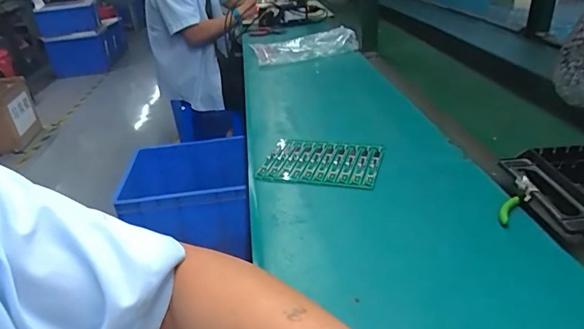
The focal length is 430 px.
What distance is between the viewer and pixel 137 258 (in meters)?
0.300

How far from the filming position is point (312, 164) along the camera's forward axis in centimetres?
61.2

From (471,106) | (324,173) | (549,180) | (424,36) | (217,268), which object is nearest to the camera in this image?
(217,268)

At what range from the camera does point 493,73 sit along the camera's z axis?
0.944 metres

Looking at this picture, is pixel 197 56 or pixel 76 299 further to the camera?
pixel 197 56

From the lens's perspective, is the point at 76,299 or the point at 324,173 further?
the point at 324,173

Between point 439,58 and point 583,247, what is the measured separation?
2.263ft

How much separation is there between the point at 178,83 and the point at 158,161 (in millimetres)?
358

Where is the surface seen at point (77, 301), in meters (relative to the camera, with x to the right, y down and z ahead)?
(-0.140, 0.089, 0.274)

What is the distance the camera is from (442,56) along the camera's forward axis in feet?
3.411

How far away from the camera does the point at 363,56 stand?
1078 mm

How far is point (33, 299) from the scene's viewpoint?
10.19 inches

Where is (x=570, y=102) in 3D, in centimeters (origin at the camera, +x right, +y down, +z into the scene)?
(42.3, -9.3, 68.3)

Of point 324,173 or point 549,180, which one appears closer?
point 549,180

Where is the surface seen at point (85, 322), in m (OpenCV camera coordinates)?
(-0.139, 0.106, 0.282)

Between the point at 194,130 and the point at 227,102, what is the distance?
0.256 m

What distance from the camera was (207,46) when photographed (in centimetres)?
171.8

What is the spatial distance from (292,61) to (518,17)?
71.9 cm

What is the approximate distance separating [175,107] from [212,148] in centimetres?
43.6

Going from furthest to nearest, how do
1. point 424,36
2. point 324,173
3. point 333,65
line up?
point 424,36 > point 333,65 > point 324,173

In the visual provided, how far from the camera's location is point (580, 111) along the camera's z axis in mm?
677

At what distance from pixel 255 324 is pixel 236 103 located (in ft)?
5.196

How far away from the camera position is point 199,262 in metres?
0.328
